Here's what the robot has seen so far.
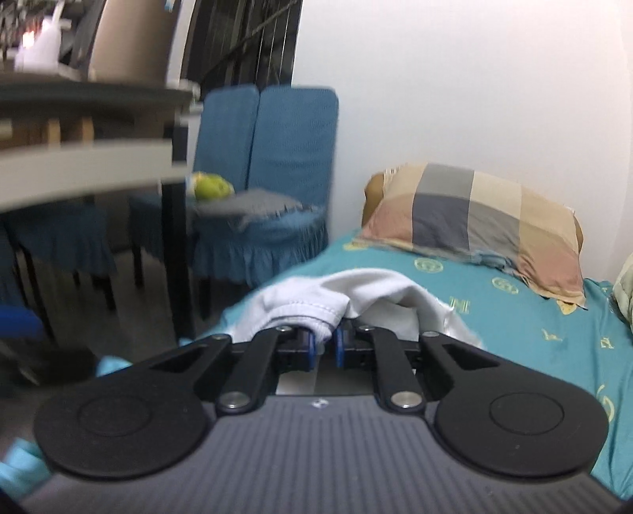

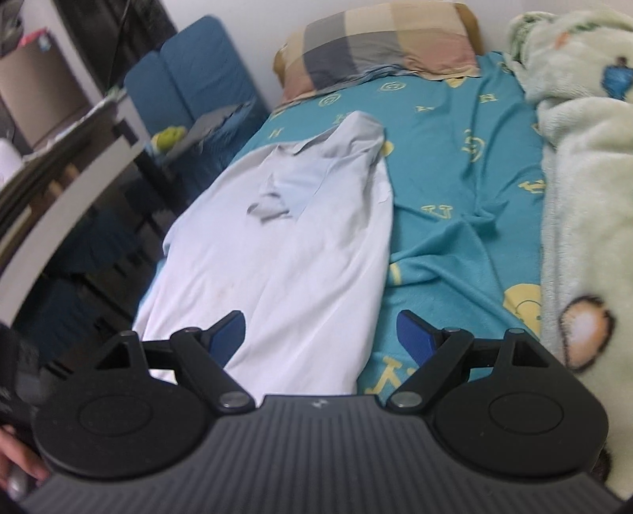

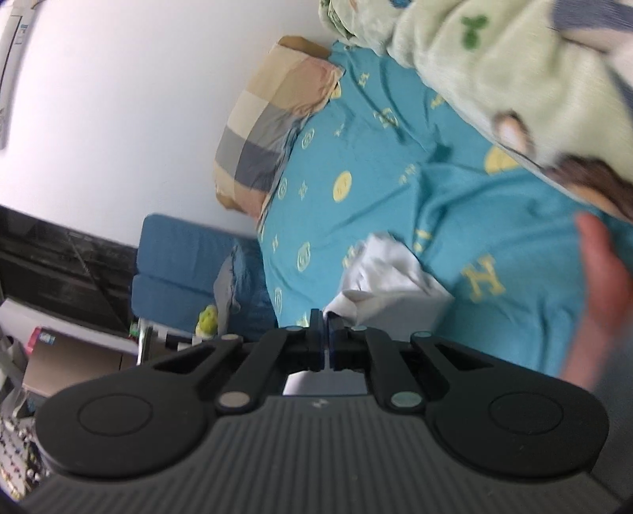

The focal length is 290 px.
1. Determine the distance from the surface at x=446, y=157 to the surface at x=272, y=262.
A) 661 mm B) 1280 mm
A) 661 mm
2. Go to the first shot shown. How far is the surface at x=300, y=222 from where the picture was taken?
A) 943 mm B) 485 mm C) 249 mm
A) 943 mm
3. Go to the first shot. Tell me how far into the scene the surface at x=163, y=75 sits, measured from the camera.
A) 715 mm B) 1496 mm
B) 1496 mm
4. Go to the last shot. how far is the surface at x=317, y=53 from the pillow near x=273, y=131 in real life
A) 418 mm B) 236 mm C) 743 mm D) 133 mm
A) 418 mm
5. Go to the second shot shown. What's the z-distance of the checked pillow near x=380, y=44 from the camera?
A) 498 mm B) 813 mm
B) 813 mm
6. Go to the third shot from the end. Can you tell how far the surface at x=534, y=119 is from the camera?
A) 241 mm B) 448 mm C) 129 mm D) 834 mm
D) 834 mm
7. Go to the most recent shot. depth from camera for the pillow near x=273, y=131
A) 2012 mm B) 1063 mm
B) 1063 mm
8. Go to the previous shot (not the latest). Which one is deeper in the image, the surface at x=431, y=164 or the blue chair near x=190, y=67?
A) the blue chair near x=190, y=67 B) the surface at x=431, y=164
A) the blue chair near x=190, y=67
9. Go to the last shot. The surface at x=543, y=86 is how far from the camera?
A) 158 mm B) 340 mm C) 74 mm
A) 158 mm
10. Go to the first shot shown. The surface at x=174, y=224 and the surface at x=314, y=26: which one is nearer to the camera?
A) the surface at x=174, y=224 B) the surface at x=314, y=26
A) the surface at x=174, y=224
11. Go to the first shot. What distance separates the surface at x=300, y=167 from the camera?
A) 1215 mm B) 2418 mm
A) 1215 mm
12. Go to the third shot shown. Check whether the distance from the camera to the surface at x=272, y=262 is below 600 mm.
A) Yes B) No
B) No
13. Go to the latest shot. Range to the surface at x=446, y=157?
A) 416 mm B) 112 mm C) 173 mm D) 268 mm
A) 416 mm
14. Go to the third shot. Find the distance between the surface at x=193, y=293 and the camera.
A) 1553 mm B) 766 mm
A) 1553 mm
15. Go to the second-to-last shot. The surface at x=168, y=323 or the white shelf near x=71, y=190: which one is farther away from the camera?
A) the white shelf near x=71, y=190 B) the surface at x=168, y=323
A) the white shelf near x=71, y=190
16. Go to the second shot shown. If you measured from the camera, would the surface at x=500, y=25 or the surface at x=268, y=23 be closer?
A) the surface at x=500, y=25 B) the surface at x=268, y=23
A) the surface at x=500, y=25
